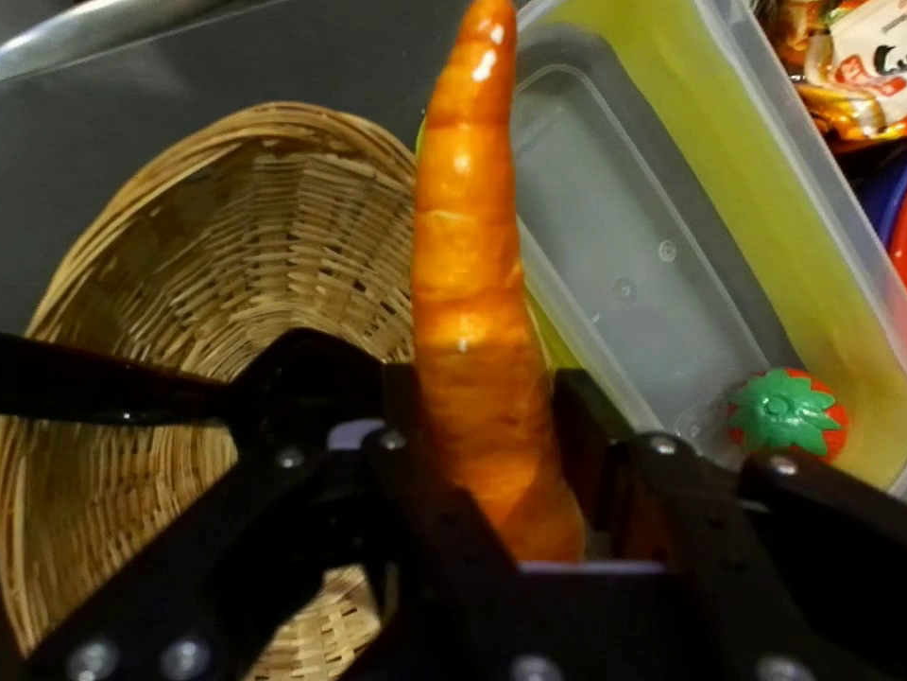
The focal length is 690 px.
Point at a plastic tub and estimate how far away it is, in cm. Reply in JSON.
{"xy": [702, 239], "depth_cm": 30.8}
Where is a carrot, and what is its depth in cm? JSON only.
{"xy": [480, 362], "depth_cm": 15.2}
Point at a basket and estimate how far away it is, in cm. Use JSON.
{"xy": [245, 244], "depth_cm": 23.8}
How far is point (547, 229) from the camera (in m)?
0.291
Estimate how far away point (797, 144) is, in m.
0.247
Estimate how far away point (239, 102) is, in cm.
25.8
